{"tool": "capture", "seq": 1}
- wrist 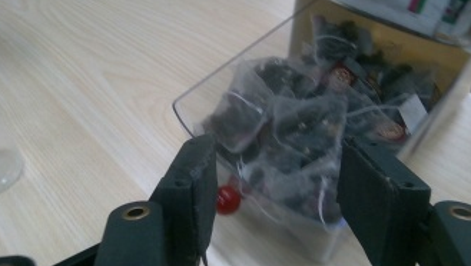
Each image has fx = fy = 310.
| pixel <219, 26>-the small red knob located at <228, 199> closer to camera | the small red knob located at <228, 199> |
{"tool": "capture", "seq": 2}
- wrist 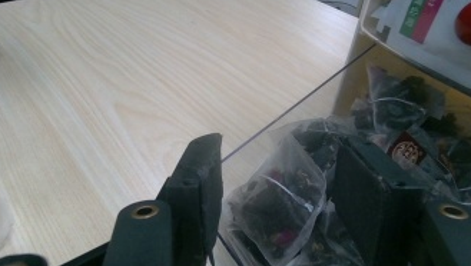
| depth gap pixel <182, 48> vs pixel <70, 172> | 12.6 centimetres |
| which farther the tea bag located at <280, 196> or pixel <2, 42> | pixel <2, 42> |
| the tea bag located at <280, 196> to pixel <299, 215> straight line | 1.2 centimetres |
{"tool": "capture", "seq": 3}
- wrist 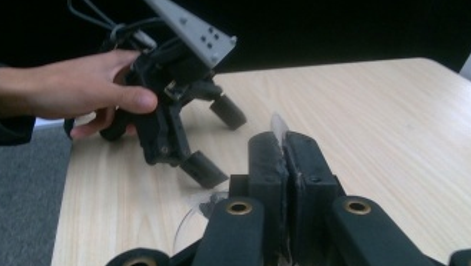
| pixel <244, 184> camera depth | 8.8 centimetres |
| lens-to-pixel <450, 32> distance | 105.9 centimetres |
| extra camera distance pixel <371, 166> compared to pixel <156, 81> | 5.1 centimetres |
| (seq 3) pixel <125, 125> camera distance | 32.2 centimetres |
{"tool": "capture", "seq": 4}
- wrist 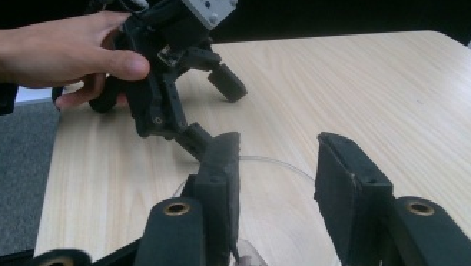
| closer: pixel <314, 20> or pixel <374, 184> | pixel <374, 184> |
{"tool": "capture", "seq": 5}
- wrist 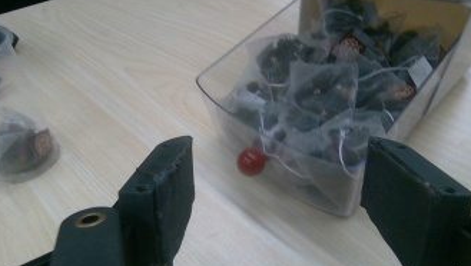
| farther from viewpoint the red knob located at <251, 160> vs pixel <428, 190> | the red knob located at <251, 160> |
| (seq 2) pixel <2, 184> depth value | 22.0 centimetres |
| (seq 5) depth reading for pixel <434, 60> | 21.2 centimetres |
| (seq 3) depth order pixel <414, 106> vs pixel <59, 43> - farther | pixel <59, 43> |
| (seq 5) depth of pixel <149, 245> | 7.1 centimetres |
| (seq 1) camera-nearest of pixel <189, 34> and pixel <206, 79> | pixel <206, 79> |
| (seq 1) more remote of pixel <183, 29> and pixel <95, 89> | pixel <183, 29> |
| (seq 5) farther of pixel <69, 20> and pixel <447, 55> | pixel <69, 20> |
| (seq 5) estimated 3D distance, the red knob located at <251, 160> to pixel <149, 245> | 12.0 centimetres |
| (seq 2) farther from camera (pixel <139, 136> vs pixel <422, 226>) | pixel <139, 136> |
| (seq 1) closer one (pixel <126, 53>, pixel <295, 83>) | pixel <295, 83> |
